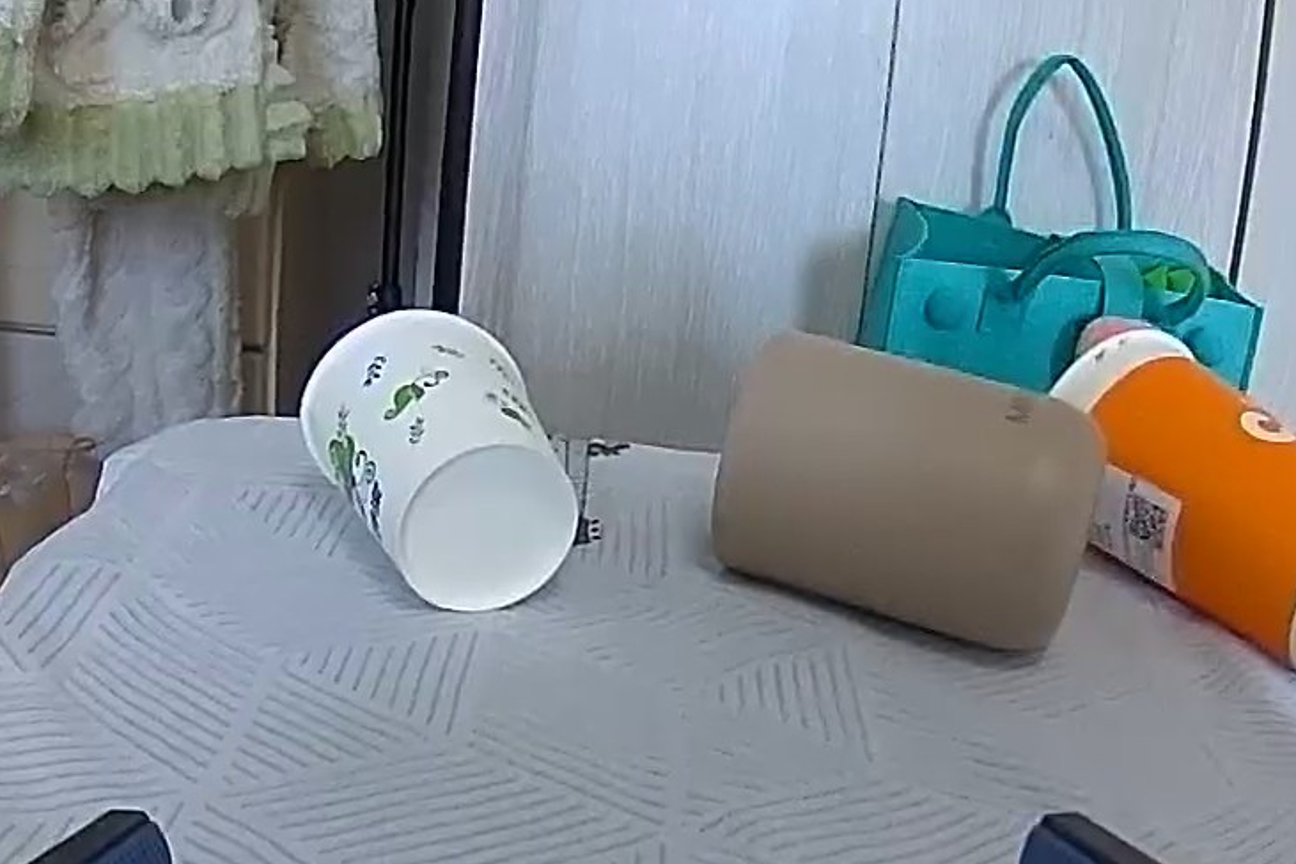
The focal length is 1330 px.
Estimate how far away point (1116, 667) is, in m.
0.378
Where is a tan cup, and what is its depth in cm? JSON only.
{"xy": [924, 497], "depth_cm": 36.4}
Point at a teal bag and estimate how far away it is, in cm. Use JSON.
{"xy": [984, 297], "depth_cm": 90.7}
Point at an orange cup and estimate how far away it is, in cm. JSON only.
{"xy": [1220, 504], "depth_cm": 39.7}
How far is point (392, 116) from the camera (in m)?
1.187
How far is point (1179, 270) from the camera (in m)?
0.924
